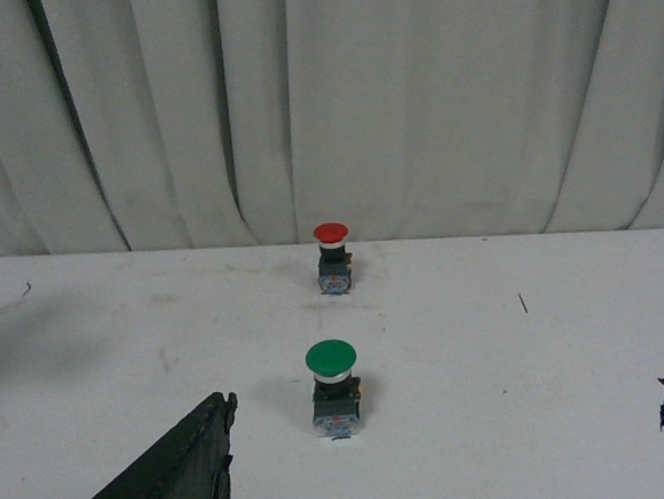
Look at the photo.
Question: Please find the distance between the green button and the gripper's fingertips. Answer in a sentence.
Answer: I'd put it at 324 mm.

